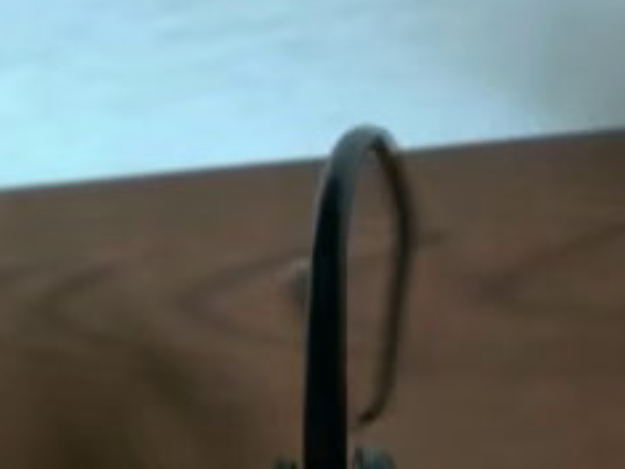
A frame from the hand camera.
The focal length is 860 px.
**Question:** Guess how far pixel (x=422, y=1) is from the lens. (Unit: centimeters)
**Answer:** 46.0 centimeters

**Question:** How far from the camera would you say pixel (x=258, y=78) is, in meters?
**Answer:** 0.531 meters

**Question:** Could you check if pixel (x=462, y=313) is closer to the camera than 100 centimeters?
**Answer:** Yes

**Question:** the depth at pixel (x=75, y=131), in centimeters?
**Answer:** 60.2 centimeters

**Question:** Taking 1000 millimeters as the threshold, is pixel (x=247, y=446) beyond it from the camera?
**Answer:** No

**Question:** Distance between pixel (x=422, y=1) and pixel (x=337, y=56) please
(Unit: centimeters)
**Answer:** 6.7 centimeters

